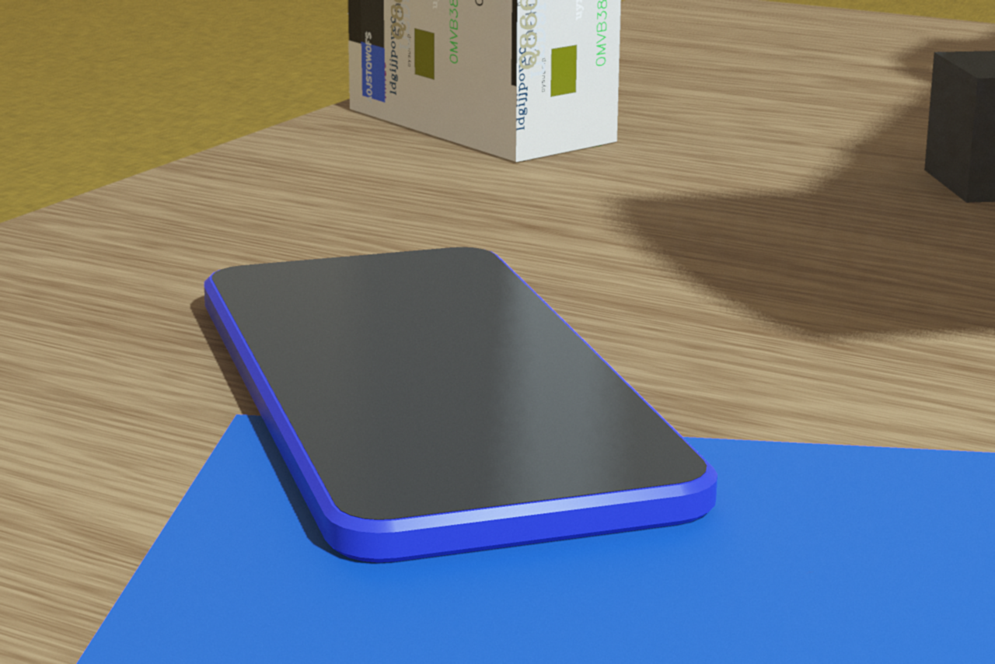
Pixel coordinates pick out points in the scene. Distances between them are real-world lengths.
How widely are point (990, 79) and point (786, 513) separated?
235 mm

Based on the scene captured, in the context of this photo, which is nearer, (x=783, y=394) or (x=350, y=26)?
(x=783, y=394)

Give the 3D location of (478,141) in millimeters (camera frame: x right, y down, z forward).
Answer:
(-6, -60, 622)

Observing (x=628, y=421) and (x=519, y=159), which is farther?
(x=519, y=159)

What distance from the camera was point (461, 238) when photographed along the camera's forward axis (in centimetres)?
53.5

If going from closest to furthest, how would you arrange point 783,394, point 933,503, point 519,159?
1. point 933,503
2. point 783,394
3. point 519,159

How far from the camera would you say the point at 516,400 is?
399 mm

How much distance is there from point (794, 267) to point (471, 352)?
0.12 meters

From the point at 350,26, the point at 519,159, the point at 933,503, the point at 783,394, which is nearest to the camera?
the point at 933,503

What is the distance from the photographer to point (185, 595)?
335 millimetres

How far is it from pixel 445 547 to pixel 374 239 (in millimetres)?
197

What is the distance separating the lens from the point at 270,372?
412 millimetres

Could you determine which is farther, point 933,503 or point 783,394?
point 783,394

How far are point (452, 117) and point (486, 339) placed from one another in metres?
0.21

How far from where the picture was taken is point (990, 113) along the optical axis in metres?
0.56

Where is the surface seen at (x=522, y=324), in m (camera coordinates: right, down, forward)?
(0.006, -0.002, 0.442)

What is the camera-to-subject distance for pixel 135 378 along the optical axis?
43.4 cm

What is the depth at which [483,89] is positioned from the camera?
2.015 feet

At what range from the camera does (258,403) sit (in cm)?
41.0

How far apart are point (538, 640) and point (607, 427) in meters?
0.07

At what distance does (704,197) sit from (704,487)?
0.22 m

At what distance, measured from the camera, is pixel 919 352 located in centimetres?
45.3

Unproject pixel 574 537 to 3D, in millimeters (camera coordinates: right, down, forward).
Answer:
(14, 37, 357)
